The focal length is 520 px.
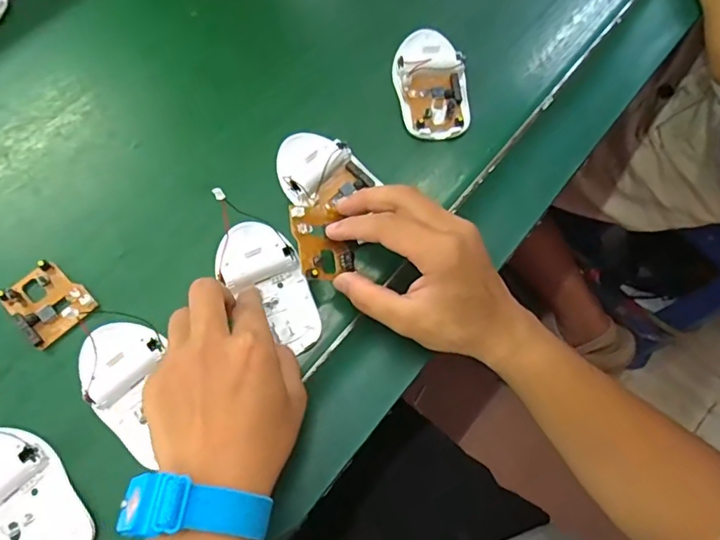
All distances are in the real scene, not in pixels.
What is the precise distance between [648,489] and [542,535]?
0.167 meters

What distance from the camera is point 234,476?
0.837 ft

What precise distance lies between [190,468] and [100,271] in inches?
6.93

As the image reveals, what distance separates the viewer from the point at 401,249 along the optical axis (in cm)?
30.9

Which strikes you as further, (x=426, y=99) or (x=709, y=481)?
(x=426, y=99)

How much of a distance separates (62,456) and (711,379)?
1.291 m

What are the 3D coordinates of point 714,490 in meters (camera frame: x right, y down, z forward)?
(0.218, 0.136, 0.323)

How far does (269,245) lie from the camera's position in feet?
1.200

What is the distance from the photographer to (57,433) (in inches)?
13.06

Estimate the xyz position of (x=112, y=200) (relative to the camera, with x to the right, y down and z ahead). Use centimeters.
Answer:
(-18.2, -5.1, 38.5)

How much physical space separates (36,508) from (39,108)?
0.291 metres

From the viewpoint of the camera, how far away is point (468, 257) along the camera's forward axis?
30.6 cm

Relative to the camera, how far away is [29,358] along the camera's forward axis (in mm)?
344

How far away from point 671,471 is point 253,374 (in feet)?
0.873

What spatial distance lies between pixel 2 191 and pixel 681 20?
22.71 inches

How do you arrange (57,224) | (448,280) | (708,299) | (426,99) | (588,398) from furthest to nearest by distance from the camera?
(708,299), (426,99), (57,224), (588,398), (448,280)

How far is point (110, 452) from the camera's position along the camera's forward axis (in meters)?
0.322

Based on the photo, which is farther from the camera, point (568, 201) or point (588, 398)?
point (568, 201)

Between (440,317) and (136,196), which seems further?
(136,196)

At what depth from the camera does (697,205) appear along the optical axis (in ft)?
2.305

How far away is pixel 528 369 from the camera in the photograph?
33.4 centimetres

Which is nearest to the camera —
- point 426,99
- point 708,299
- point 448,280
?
point 448,280

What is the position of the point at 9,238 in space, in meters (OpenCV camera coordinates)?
(-0.247, -0.022, 0.370)
